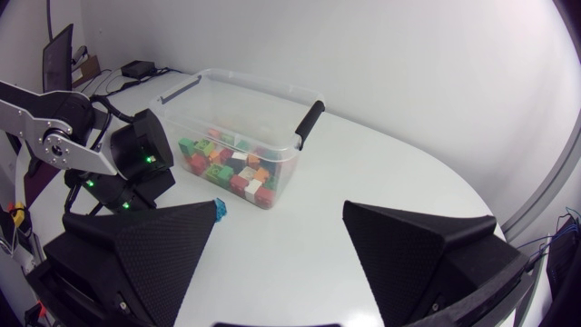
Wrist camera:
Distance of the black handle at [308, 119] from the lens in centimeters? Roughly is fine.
29 centimeters
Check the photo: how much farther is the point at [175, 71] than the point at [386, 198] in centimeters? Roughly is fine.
47 centimeters
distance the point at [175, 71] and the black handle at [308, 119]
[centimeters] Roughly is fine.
91 centimeters
